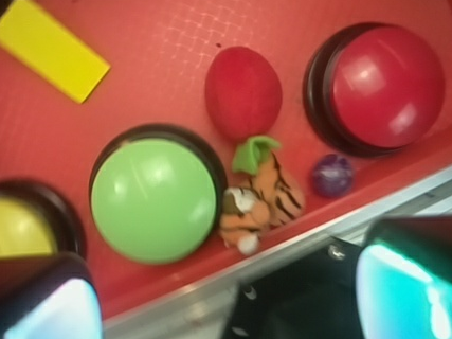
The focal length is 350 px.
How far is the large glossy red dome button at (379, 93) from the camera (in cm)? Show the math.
Physical size: about 7.2 cm
Endpoints: (341, 124), (433, 51)
Size in the image = sqrt((433 - 341)^2 + (124 - 51)^2) = 117 px
Depth = focal length * physical size / size in the image = 350 * 7.2 / 117 = 21.5 cm
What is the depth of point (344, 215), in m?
0.226
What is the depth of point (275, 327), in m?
0.211
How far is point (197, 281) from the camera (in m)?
0.227
